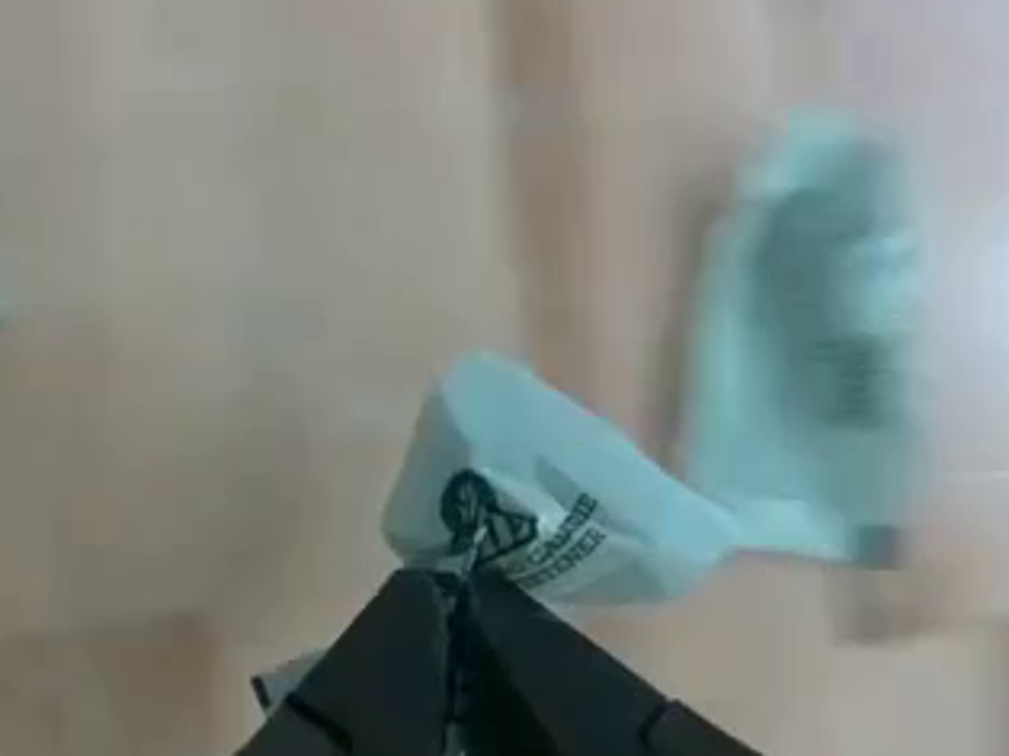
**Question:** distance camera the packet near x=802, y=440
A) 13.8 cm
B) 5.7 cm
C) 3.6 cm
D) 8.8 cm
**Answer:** A) 13.8 cm

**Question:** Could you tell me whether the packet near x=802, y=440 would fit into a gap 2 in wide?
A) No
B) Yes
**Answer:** B) Yes

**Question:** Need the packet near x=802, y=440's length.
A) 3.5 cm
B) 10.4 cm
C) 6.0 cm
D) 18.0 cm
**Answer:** C) 6.0 cm

